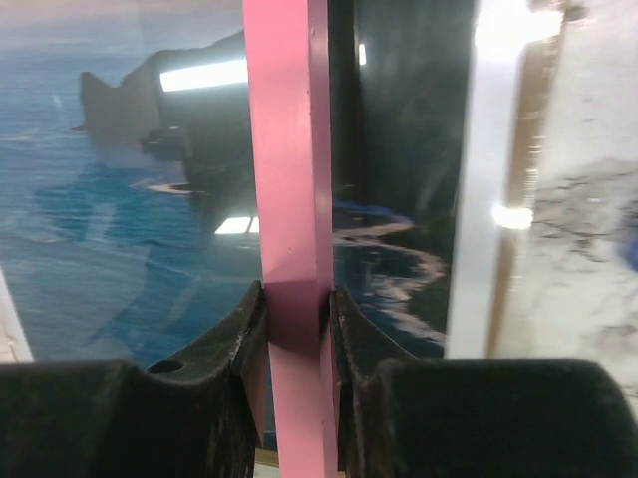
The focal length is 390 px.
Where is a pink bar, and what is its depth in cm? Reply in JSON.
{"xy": [286, 30], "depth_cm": 10.8}
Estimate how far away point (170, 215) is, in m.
0.20
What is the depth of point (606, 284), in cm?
16.3
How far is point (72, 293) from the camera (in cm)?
23.8
